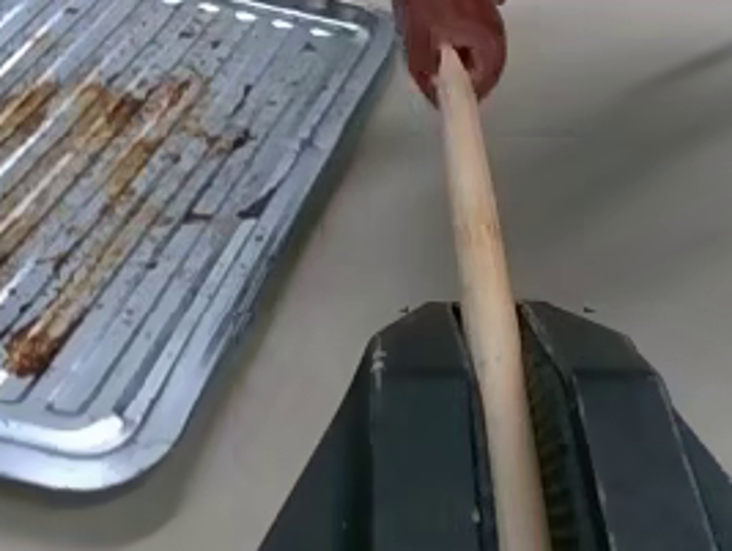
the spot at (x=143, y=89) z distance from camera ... 30.9 cm
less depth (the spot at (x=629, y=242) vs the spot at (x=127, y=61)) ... the spot at (x=629, y=242)
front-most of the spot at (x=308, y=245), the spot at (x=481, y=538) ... the spot at (x=481, y=538)
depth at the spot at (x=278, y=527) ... 7.0 cm
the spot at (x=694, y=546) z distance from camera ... 6.5 cm
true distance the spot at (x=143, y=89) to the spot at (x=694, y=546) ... 26.7 cm
